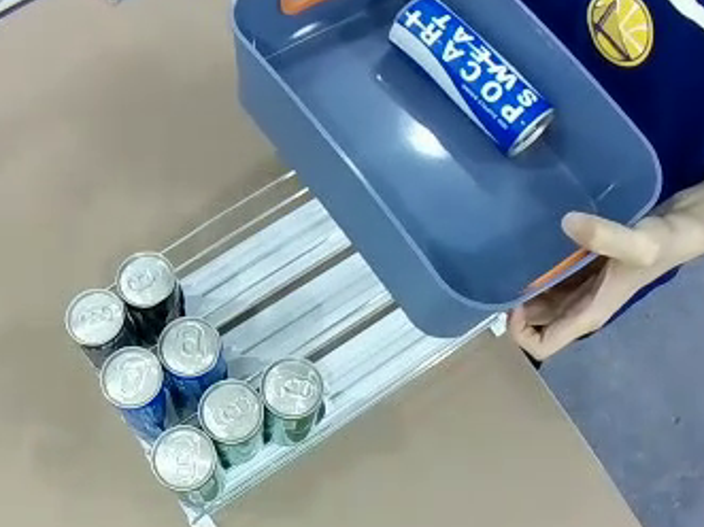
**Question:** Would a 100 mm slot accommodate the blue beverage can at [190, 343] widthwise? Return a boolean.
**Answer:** True

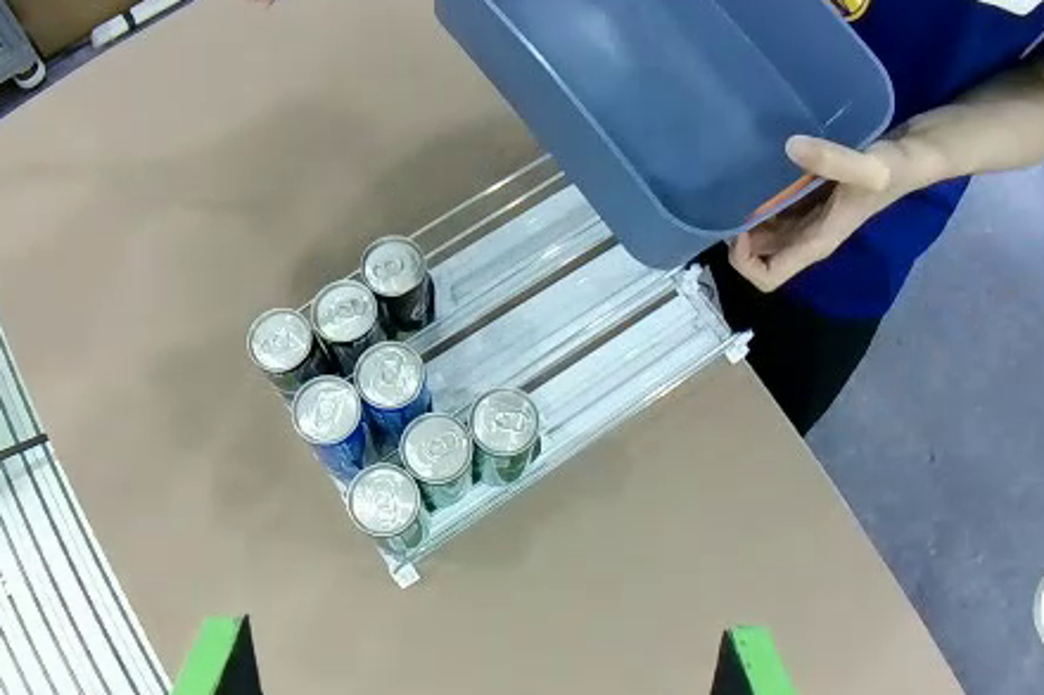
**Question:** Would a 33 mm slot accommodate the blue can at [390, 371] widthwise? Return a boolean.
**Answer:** False

